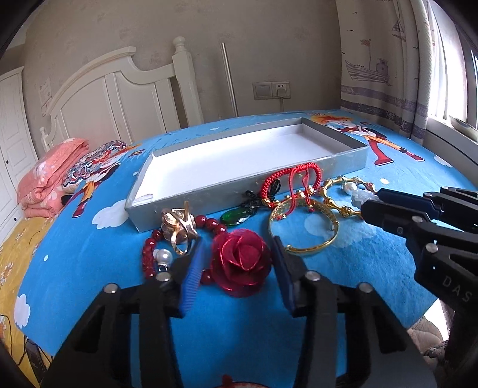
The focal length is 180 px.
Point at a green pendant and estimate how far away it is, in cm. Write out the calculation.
Location: (233, 217)
Endpoints: (220, 221), (252, 211)
Size in pixels = sqrt((252 - 220)^2 + (221 - 211)^2) = 34 px
Actual size ≈ 3.0 cm
Depth = focal length * actual size / size in pixels = 180 * 3.0 / 34 = 15.9 cm
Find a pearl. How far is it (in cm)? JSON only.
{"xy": [161, 255], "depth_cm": 13.3}
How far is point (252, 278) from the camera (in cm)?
10.5
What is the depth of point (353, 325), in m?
0.051
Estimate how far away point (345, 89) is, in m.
0.532
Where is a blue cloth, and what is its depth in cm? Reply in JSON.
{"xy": [248, 338], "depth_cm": 8.4}
